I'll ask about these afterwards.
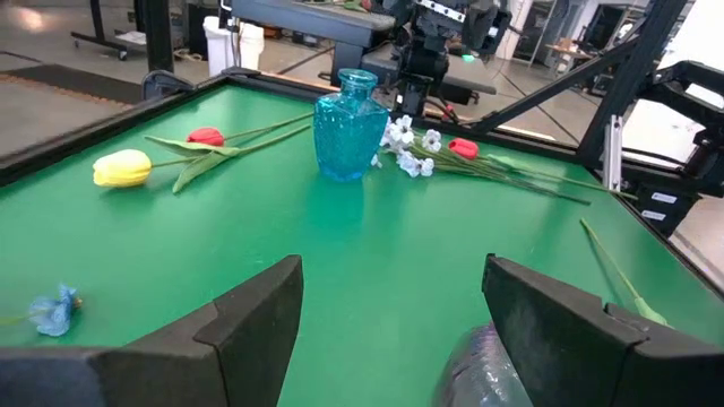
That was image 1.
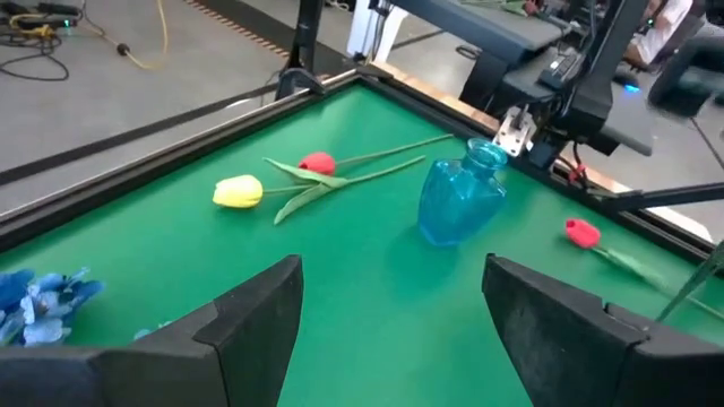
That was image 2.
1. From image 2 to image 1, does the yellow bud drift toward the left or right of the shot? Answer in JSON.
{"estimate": "left"}
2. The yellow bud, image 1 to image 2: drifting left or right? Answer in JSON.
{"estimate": "right"}
